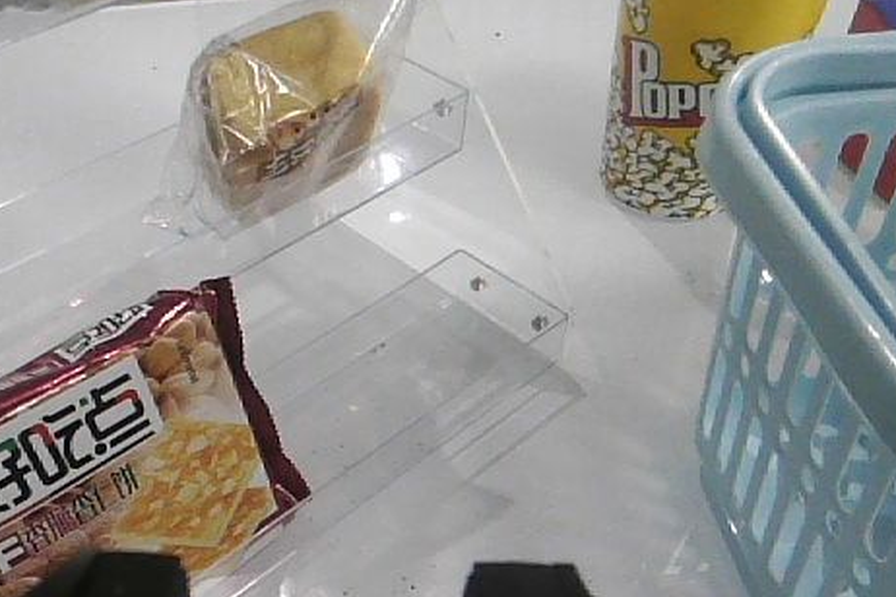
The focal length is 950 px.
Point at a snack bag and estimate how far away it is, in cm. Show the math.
Position in the image: (286, 92)
Edge pixels: (191, 73), (375, 127)
Apparent size = sqrt((375 - 191)^2 + (127 - 73)^2) = 192 px
True size: about 8.2 cm
Depth = focal length * true size / apparent size = 950 * 8.2 / 192 = 40.6 cm
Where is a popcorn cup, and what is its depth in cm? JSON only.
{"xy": [683, 30], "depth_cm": 49.5}
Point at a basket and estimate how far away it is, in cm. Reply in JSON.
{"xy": [821, 437], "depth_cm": 33.0}
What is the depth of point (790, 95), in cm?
35.9
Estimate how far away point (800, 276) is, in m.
0.279
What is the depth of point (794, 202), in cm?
29.2
